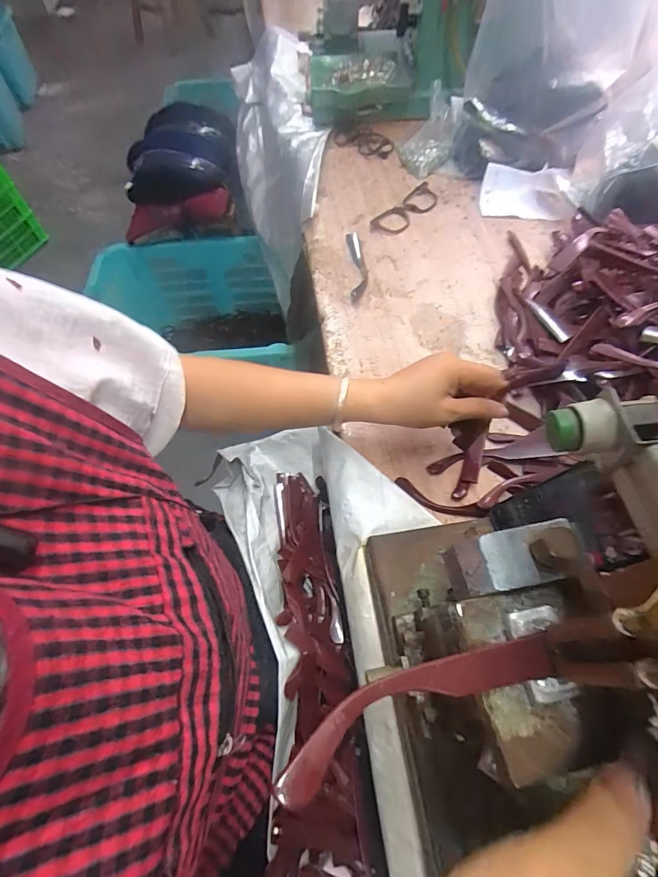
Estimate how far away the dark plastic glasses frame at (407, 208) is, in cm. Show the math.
Edges: (372, 231), (430, 188)
True size ~ 12.0 cm
Size in pixels = sqrt((430 - 372)**2 + (231 - 188)**2) = 72 px
Focal length ~ 410 px
Depth = focal length * true size / size in pixels = 410 * 12.0 / 72 = 68.3 cm
